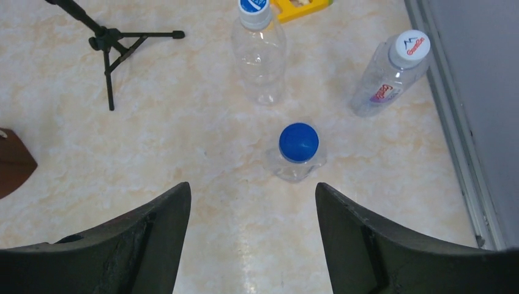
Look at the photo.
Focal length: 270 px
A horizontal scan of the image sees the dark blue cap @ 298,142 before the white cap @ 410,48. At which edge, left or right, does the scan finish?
right
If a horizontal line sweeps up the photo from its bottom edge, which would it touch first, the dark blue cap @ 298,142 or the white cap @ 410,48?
the dark blue cap
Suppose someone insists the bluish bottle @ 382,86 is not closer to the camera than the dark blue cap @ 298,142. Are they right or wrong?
right
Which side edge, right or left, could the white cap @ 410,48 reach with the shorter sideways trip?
right
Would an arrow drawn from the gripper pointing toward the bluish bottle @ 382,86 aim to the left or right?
right
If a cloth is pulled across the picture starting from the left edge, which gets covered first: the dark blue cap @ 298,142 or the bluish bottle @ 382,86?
the dark blue cap
